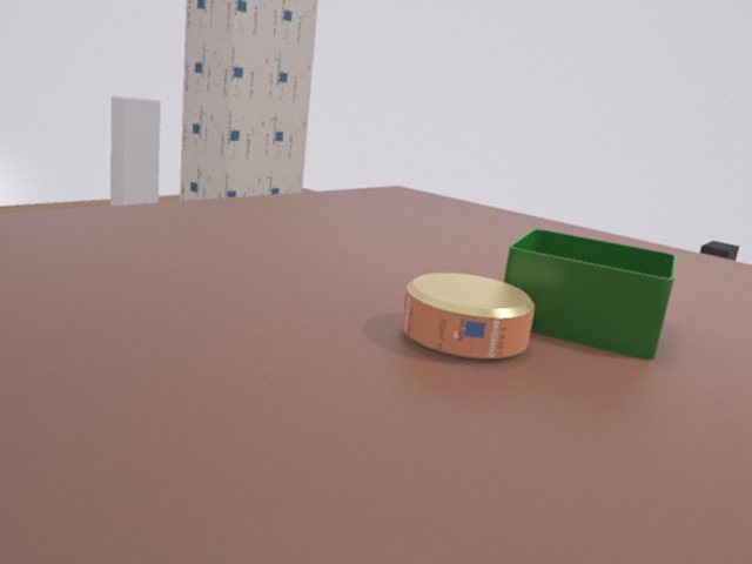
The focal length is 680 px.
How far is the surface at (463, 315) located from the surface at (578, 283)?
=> around 0.105 meters
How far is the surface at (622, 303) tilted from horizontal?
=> around 90°
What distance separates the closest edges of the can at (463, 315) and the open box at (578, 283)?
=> around 0.008 meters
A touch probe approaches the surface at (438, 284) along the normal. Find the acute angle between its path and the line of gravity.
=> around 0°
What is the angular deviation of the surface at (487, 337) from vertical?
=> around 0°
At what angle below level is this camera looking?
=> around 16°
